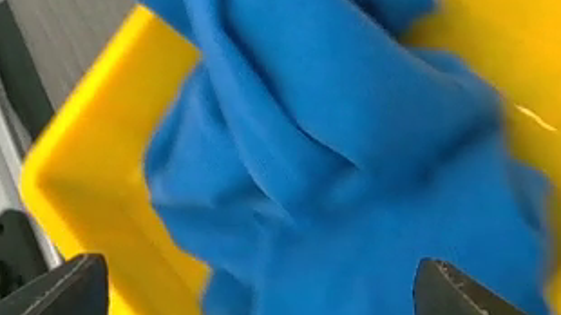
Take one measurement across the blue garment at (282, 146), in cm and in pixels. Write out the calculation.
Actual size ≈ 15.5 cm
Opposite edges: (160, 214), (450, 54)
Size in pixels = √((450 − 160)² + (214 − 54)²) = 331 px
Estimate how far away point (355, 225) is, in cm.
27.1
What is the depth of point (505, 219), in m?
0.244
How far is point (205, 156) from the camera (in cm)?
30.5
